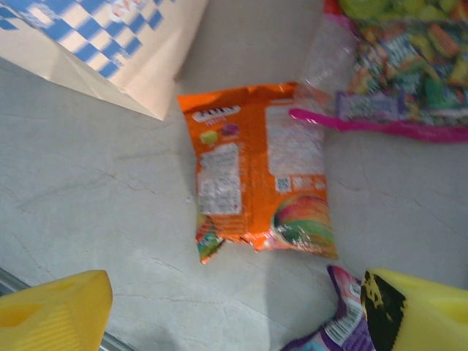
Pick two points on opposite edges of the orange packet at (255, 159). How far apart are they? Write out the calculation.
Real span ≈ 14.4 cm
Opposite edges: (249, 86), (264, 249)
Span in the image = √((264 - 249)² + (249 - 86)²) = 164 px
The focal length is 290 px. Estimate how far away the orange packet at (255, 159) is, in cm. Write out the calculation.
Depth = focal length × real span / span in the image = 290 × 14.4 / 164 = 25.5 cm
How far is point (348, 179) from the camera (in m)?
0.261
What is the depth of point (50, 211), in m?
0.318
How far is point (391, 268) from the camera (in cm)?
25.0
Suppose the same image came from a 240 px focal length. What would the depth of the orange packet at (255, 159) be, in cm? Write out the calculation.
Depth = focal length × real span / span in the image = 240 × 14.4 / 164 = 21.1 cm
